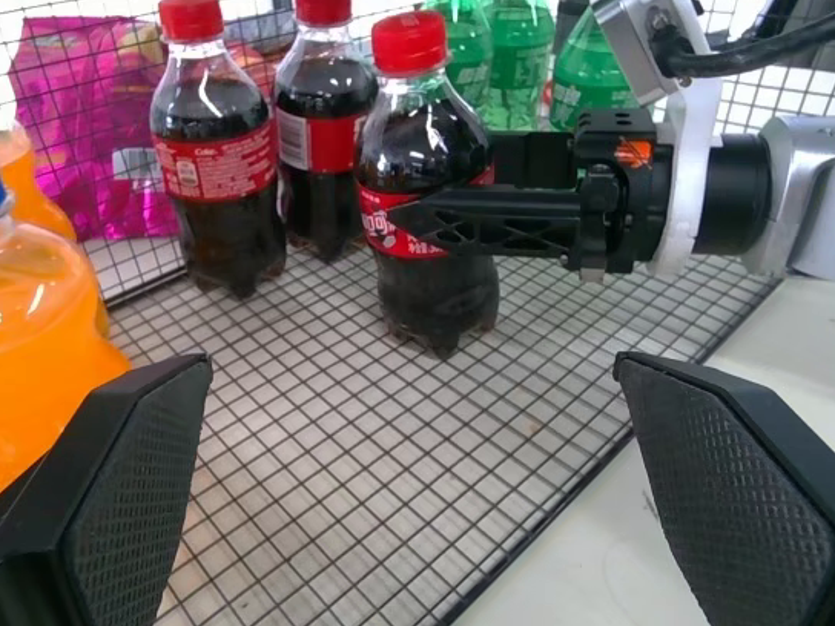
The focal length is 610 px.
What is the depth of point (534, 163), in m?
0.287
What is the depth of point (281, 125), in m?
0.328
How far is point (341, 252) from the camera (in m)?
0.375
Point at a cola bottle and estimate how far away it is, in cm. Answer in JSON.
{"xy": [422, 141], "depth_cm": 24.9}
